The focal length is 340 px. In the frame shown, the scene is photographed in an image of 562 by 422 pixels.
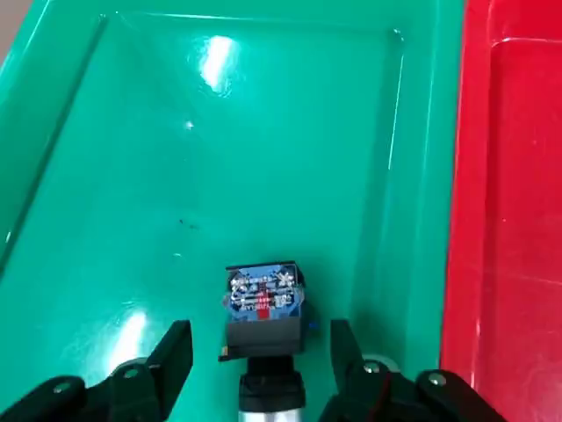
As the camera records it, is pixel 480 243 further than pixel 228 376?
No

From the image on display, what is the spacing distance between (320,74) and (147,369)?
0.18 metres

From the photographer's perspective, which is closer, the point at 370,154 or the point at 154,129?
the point at 370,154

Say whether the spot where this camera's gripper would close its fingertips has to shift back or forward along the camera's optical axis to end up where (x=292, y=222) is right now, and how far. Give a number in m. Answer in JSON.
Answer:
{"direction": "forward", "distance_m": 0.031}

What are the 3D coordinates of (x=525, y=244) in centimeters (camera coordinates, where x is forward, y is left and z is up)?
(17.0, -12.2, -1.6)

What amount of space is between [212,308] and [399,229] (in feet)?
0.34

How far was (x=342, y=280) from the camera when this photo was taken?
0.17 meters

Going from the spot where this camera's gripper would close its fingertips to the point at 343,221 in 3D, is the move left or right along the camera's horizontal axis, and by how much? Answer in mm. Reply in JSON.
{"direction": "right", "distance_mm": 42}

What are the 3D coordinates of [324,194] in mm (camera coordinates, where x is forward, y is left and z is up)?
(189, -23, 10)

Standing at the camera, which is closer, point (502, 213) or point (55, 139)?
point (502, 213)

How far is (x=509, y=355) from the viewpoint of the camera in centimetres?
15.6

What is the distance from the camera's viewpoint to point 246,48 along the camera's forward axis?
0.23 metres

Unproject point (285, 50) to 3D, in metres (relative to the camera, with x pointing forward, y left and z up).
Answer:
(0.222, -0.002, 0.106)

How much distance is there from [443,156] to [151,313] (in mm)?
168

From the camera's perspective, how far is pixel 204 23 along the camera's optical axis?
236 millimetres

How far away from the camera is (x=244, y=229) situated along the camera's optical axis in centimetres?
18.9

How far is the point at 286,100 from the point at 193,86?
6.3cm

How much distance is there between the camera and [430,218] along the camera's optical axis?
15.2 centimetres

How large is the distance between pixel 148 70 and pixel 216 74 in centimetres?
4.9

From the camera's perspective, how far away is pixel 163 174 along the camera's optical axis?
20.5cm

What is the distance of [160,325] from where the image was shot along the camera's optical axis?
0.586 ft

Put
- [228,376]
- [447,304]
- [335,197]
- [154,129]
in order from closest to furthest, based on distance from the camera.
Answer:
1. [447,304]
2. [228,376]
3. [335,197]
4. [154,129]

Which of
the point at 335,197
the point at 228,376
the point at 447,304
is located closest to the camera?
the point at 447,304

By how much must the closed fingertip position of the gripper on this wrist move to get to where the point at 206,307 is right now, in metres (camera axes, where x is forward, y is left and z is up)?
(0.023, 0.031, 0.005)

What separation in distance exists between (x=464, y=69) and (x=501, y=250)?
0.306ft

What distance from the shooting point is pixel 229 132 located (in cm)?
20.8

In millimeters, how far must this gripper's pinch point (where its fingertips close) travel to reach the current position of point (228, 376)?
34
